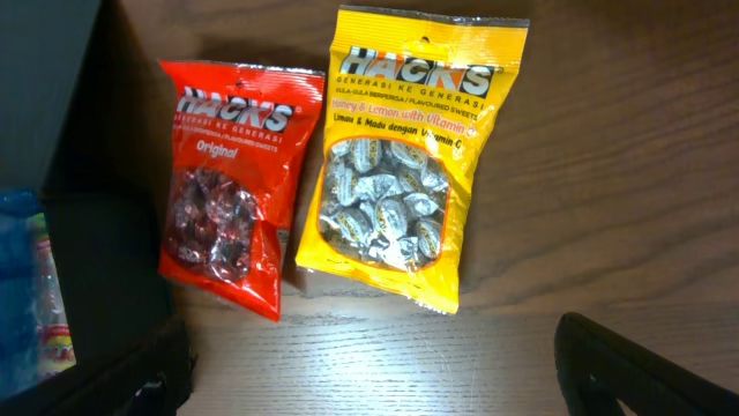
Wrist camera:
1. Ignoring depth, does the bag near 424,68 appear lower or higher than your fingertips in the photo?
higher
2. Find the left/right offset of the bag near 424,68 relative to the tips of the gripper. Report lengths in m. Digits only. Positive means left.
-0.032
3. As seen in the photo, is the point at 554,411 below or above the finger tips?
below
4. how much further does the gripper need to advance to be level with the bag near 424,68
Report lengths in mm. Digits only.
157
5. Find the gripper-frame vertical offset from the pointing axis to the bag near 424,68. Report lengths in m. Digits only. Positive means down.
-0.054
